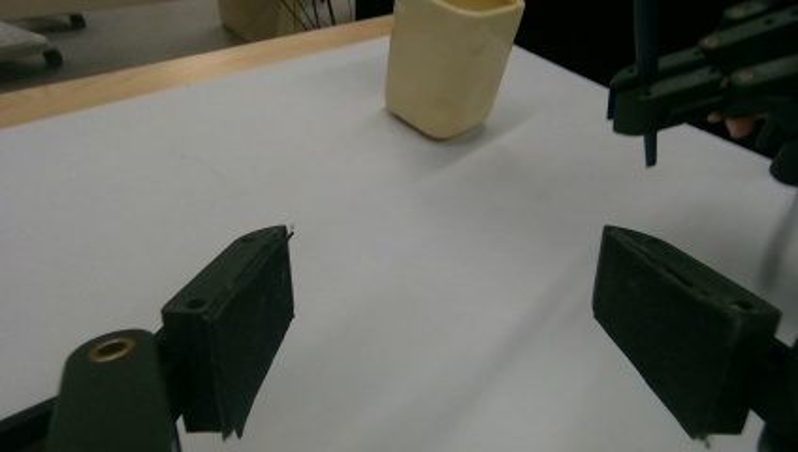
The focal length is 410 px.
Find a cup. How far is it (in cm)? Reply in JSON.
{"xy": [452, 34], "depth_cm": 29.0}
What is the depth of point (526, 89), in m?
0.46
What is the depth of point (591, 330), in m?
0.24
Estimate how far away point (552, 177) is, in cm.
34.2
